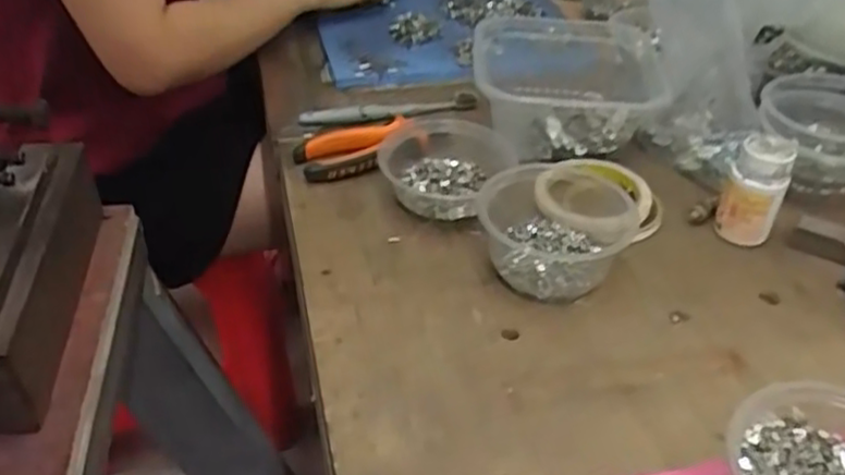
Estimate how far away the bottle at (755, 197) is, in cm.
62.7
